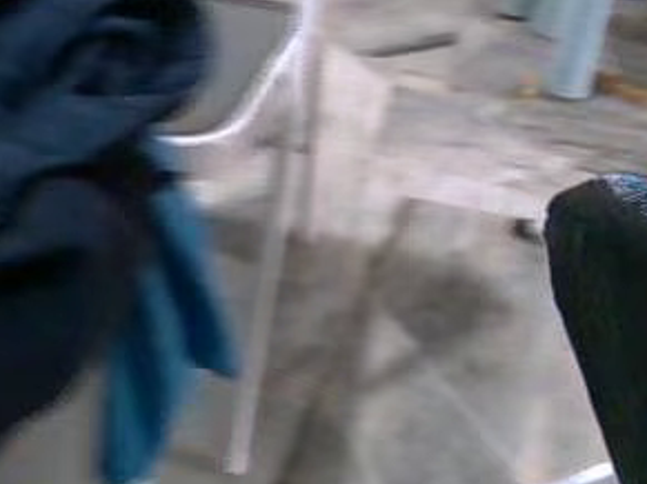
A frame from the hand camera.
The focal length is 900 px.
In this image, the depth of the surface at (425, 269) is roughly 50.8 inches.
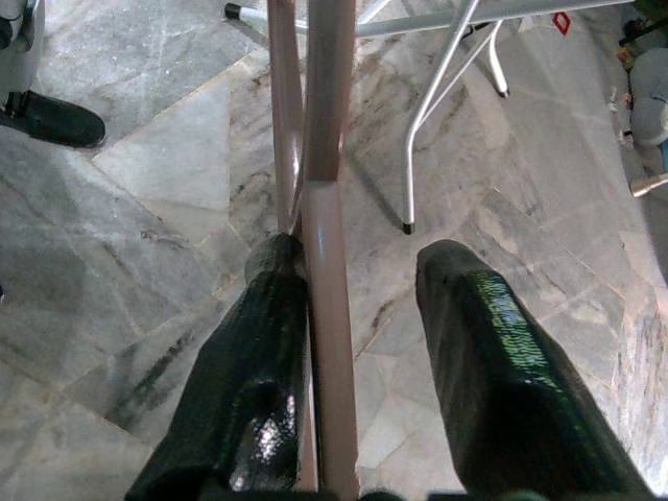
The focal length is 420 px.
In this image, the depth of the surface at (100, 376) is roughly 26.7 inches.
